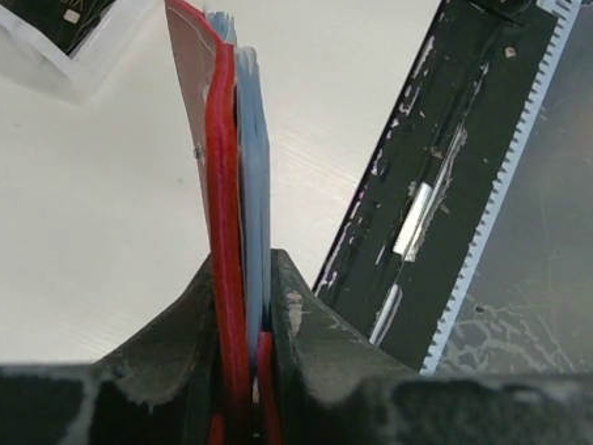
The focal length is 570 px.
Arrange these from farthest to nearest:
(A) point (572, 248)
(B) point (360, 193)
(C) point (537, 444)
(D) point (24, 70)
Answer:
(A) point (572, 248)
(B) point (360, 193)
(D) point (24, 70)
(C) point (537, 444)

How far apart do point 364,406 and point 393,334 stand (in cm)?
48.2

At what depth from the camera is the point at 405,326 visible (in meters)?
0.510

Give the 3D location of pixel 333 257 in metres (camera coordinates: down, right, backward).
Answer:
(0.030, 0.031, -0.500)

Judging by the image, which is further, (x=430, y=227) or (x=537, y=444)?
(x=430, y=227)

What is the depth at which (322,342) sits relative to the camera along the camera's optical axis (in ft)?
0.287

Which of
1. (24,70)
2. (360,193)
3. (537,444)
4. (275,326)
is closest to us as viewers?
(537,444)

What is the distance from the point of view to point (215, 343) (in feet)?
0.295

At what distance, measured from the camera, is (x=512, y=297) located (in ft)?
1.766

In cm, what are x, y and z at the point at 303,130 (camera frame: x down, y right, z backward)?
(-8.2, 0.5, -49.8)

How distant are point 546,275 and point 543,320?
0.135ft

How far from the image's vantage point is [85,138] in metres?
0.452

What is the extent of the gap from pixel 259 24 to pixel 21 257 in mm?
282

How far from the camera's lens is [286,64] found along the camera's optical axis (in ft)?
1.635

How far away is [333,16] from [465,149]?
0.174 m

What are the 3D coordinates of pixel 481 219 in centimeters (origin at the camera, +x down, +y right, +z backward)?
(-0.4, 16.9, -53.5)

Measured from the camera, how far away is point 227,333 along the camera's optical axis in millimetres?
92

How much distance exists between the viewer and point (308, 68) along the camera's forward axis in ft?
1.650

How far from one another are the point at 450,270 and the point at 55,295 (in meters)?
0.341

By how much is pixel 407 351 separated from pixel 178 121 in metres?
0.282

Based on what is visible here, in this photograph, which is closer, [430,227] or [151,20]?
[151,20]

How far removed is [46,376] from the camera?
34 mm
